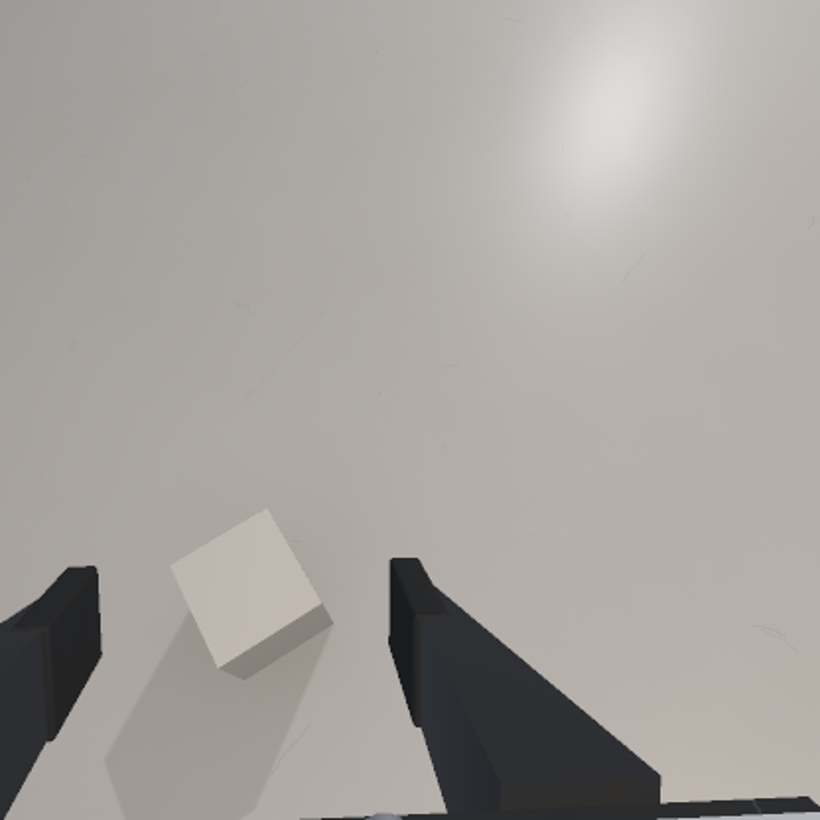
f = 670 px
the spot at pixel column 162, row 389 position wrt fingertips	3.2 centimetres to the left, then 3.4 centimetres up, then 9.2 centimetres forward
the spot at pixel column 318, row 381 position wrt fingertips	1.8 centimetres to the right, then 3.7 centimetres up, then 8.4 centimetres forward
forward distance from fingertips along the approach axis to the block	2.3 centimetres
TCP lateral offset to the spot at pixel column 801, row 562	13.8 centimetres to the right
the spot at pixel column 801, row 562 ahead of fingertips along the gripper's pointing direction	3.2 centimetres
